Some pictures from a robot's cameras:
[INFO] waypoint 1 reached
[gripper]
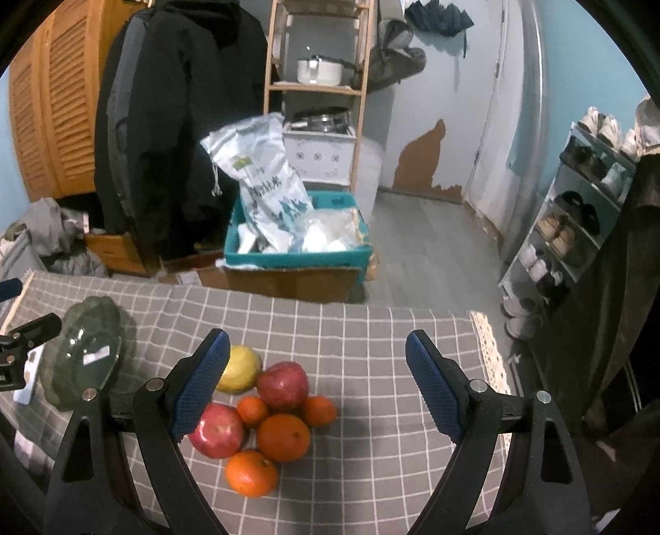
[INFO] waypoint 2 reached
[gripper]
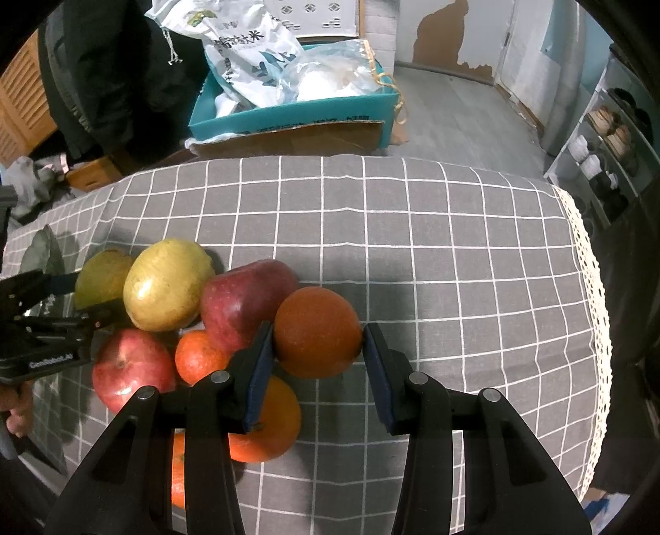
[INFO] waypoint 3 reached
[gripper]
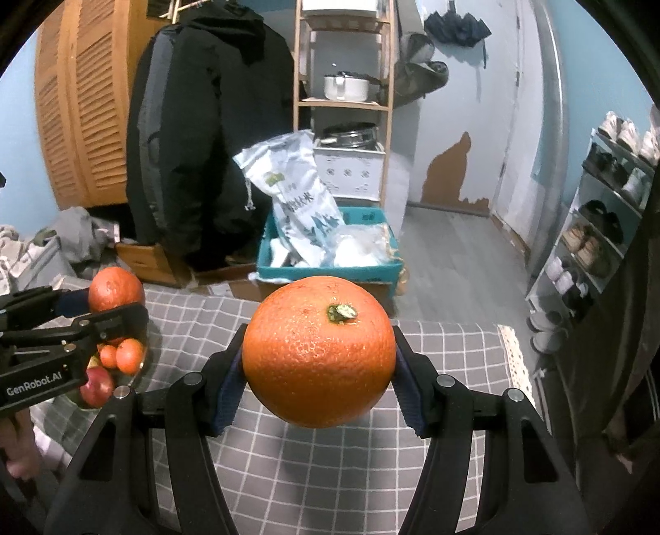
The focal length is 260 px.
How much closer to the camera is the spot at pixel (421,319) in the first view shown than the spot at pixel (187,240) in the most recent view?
22.2 cm
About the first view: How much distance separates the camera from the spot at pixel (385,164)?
roughly 156.0 cm
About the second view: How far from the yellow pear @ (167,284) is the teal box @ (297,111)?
roughly 32.6 cm
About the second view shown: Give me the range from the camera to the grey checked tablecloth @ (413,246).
roughly 21.6 cm
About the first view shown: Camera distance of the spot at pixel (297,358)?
roughly 37.8 cm
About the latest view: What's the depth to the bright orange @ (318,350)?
roughly 7.5 cm
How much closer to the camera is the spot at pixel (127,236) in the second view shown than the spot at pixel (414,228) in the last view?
123.9 cm
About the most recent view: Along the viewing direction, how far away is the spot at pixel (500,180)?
roughly 145.7 cm
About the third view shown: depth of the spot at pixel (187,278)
roughly 99.3 cm
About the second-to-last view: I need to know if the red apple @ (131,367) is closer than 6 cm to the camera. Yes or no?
no
